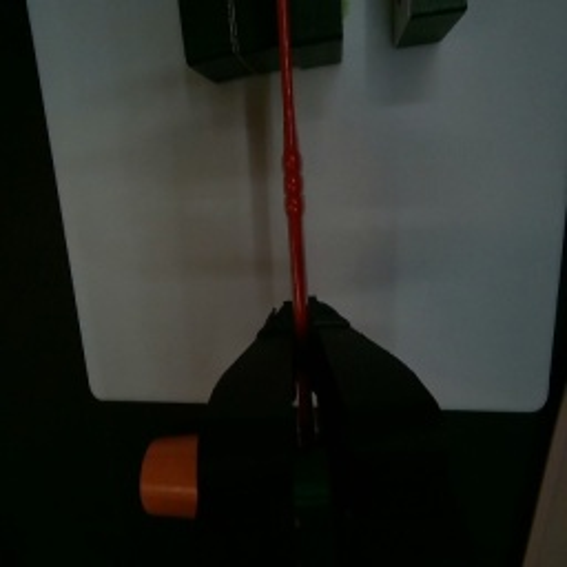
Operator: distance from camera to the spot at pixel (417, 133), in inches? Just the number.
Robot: 6.7
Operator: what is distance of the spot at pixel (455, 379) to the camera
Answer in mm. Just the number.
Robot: 191
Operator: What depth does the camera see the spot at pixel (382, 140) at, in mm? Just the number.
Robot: 173
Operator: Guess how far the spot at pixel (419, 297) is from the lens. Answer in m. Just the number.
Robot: 0.186
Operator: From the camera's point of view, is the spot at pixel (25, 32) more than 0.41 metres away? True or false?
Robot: False
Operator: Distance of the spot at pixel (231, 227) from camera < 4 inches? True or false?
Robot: False
